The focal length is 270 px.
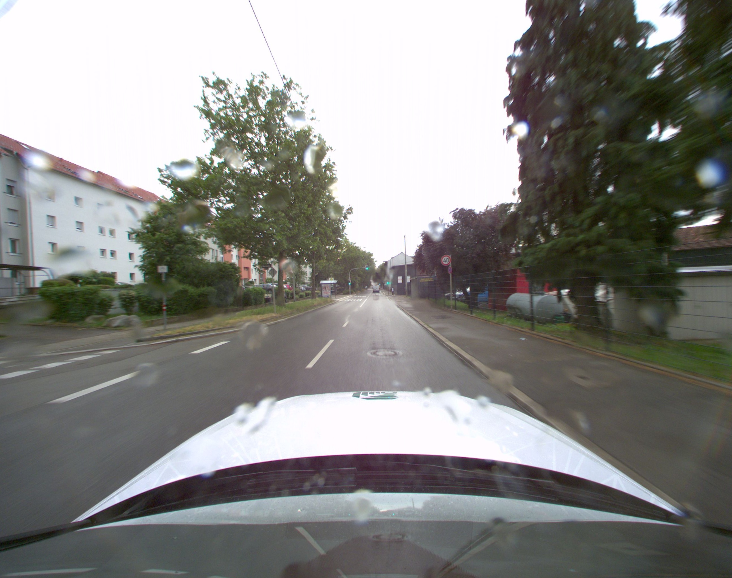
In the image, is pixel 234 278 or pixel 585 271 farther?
pixel 234 278

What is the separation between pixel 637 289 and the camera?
25.2ft

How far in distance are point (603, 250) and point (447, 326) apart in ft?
15.8

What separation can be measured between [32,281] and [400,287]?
46.6 metres

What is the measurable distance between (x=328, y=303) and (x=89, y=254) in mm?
28489

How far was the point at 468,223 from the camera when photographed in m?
16.1

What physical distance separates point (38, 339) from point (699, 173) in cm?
1855

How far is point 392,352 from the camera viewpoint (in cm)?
656

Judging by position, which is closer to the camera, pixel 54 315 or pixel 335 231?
pixel 54 315

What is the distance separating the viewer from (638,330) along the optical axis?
8.60 m

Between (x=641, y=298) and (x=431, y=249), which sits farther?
(x=431, y=249)

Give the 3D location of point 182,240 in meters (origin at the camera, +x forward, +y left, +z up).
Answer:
(22.23, 15.30, 3.75)

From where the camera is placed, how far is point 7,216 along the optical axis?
24791 mm

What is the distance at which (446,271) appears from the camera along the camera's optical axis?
18562 mm

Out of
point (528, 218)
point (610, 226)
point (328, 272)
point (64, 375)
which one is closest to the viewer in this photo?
point (64, 375)

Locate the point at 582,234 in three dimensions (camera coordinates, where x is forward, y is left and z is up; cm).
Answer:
(659, -507, 127)

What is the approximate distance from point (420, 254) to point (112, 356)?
1791 cm

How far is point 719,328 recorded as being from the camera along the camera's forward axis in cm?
786

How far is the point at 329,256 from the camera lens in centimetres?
3069

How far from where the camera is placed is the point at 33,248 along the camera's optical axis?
85.6ft

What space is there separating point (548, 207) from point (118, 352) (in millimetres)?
12992

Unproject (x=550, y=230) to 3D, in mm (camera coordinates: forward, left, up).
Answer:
(7927, -5188, 1617)

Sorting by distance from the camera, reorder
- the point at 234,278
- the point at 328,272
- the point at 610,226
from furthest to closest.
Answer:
the point at 328,272, the point at 234,278, the point at 610,226
